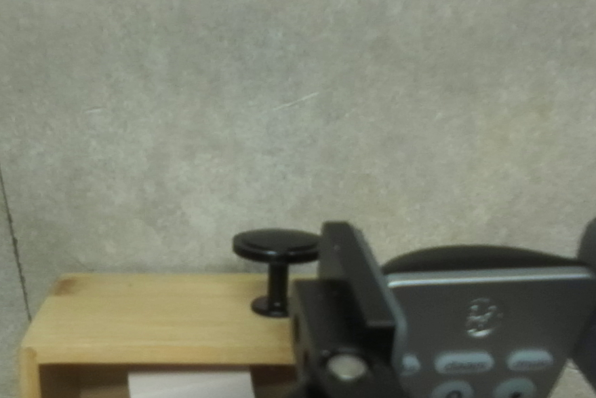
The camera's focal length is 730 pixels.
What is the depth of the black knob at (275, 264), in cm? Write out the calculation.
Physical size: about 2.9 cm
Edge pixels: (275, 228), (275, 316)
Size in pixels = 316 - 228 = 88 px
Distance from the camera = focal length * physical size / size in pixels = 730 * 2.9 / 88 = 24.1 cm
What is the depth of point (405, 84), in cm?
26.0
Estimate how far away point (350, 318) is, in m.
0.128
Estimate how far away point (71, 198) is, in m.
0.276
